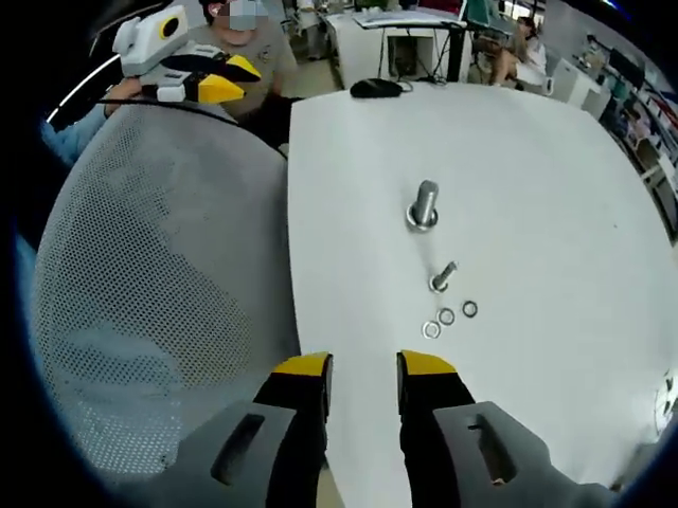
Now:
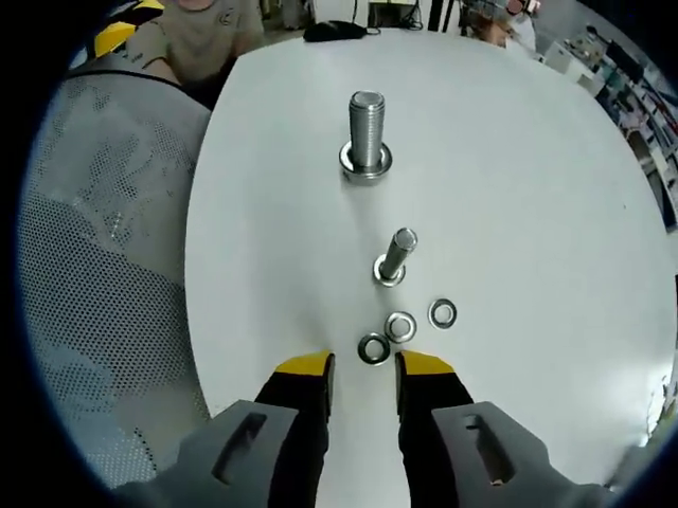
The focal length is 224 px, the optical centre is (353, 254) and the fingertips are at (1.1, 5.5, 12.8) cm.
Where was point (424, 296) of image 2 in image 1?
[458, 299]
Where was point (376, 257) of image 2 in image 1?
[430, 277]
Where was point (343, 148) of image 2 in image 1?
[407, 209]
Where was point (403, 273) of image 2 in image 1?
[446, 285]
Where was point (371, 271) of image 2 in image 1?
[427, 285]
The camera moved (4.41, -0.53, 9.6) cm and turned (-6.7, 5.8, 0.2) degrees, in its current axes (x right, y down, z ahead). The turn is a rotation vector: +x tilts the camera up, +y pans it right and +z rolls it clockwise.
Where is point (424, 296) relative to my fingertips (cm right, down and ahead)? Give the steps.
In image 1: (458, 299)
Lens distortion: too large to triangulate
Depth by eye: about 13.6 cm
Right of the camera: about 4.5 cm
Down from the camera: about 2.7 cm
From the fingertips = (right, down, depth) - fingertips = (4.5, 2.7, 13.6) - (1.1, 5.5, 12.8) = (3.4, -2.8, 0.8) cm
Between the fingers? no
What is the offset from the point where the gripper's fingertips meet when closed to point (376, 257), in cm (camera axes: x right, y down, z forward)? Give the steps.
In image 1: (430, 277)
Lens distortion: too large to triangulate
Depth by eye: about 14.4 cm
Right of the camera = (x - centre x) * depth / focal length = (376 - 353) * 14.4 / 224 = 1.5 cm
Down from the camera = (y - centre y) * depth / focal length = (257 - 254) * 14.4 / 224 = 0.2 cm
From the fingertips = (right, down, depth) - fingertips = (1.5, 0.2, 14.4) - (1.1, 5.5, 12.8) = (0.4, -5.3, 1.6) cm
Between the fingers? no
